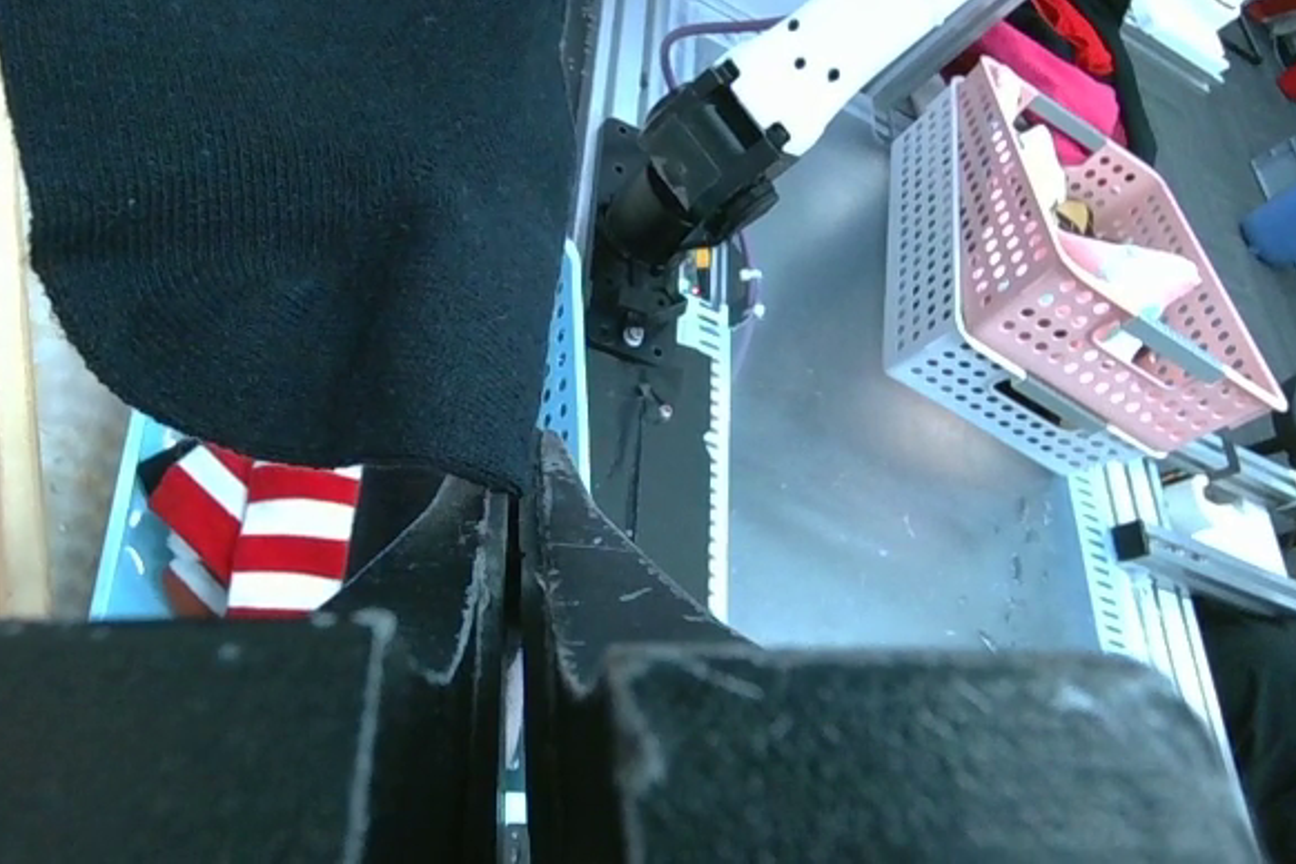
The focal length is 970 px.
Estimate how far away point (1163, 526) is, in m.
0.77
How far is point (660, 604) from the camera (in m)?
0.08
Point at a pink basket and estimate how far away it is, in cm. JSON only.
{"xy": [1041, 308], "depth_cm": 62.6}
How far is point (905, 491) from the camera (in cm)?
68.5
